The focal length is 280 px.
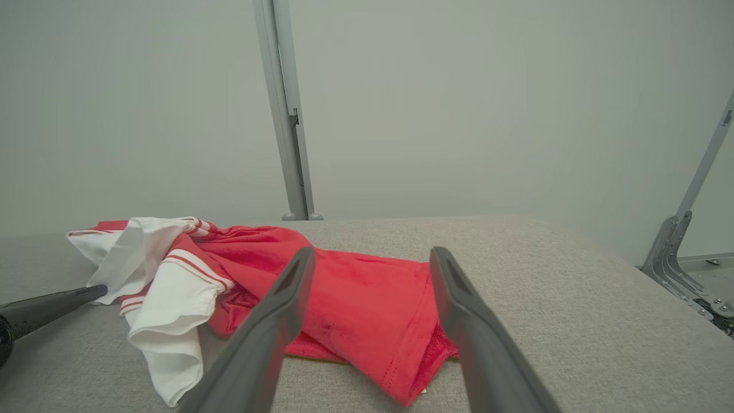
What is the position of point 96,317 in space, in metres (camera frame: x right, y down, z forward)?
(-0.242, 0.079, 0.244)

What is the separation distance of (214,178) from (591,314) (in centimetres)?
78.3

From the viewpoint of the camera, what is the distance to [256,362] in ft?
0.205

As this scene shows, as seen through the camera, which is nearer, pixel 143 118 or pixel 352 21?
pixel 352 21

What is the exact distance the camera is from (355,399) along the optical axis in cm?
18.1

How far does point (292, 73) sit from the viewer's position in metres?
0.613

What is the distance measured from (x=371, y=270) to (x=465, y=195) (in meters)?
0.527

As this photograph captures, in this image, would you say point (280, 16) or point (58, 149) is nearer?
point (280, 16)

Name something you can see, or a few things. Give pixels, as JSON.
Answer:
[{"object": "red hem", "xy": [373, 310]}]

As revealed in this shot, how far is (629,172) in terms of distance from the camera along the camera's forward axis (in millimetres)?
684

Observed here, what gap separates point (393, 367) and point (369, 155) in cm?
57.5

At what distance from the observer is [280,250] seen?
279 mm

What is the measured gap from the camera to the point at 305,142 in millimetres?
677

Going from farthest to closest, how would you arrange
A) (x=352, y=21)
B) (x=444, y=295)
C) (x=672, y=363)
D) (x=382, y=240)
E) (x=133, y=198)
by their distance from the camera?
1. (x=133, y=198)
2. (x=352, y=21)
3. (x=382, y=240)
4. (x=672, y=363)
5. (x=444, y=295)

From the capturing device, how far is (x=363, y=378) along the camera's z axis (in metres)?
0.193

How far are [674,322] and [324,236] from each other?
37.5 centimetres

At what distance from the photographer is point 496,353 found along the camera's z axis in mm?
64

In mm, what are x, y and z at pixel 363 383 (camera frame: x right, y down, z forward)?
(-3, 104, 190)
